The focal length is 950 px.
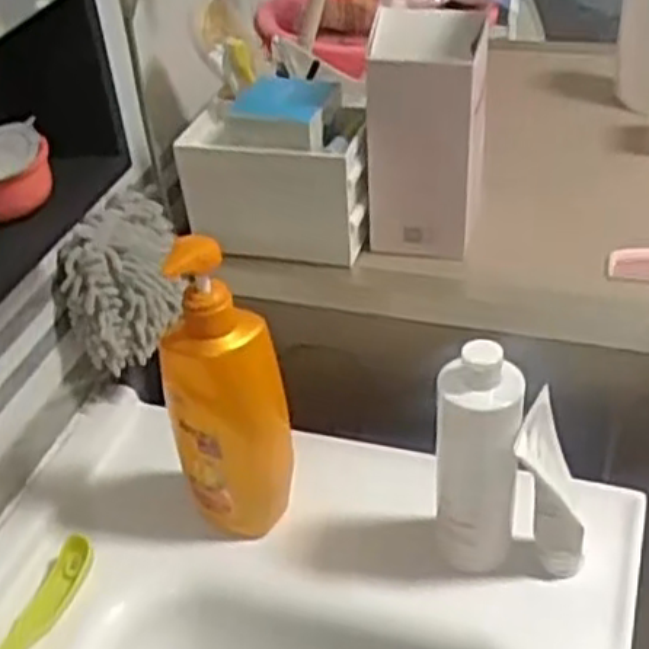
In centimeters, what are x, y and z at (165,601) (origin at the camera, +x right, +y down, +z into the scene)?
(-13.1, 22.7, 76.2)

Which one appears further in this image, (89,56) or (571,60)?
(571,60)

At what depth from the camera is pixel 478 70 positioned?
0.77 m

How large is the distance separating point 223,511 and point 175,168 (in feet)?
1.05

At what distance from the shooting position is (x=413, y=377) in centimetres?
87.9

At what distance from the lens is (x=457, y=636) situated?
2.304ft

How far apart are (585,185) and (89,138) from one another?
1.777 ft

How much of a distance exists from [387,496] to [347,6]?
0.53 metres

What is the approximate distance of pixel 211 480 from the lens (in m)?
0.75

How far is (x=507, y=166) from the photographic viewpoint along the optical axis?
102.0 cm

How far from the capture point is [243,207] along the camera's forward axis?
0.85 metres

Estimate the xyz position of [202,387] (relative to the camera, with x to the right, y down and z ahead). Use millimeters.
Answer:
(-88, 46, 683)

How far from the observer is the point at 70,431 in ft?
2.81

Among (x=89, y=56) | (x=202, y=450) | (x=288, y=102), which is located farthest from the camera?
(x=288, y=102)

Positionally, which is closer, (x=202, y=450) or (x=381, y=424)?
(x=202, y=450)

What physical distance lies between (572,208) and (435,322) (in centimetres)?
27.2

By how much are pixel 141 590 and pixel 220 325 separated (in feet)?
0.80

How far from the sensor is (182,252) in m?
0.64

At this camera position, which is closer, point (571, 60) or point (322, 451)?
point (322, 451)

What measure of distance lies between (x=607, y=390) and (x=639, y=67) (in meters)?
0.45

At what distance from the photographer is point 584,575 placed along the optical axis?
28.70 inches

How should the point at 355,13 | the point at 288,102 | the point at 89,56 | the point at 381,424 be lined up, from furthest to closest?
the point at 355,13 > the point at 381,424 > the point at 288,102 > the point at 89,56

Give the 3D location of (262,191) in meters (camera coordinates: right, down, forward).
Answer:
(-0.054, -0.115, 0.836)
